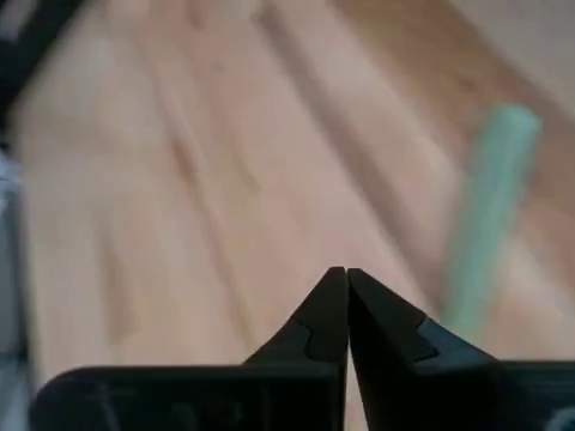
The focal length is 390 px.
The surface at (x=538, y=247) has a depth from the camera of 13.9 centimetres.
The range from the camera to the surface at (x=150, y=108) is 31.0 centimetres.
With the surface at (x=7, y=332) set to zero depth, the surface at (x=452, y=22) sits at -20.0 centimetres.
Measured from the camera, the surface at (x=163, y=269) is 26.4 centimetres away.
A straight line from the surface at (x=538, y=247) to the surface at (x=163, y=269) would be 21.7 centimetres long.
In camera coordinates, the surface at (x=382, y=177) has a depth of 18.2 centimetres.
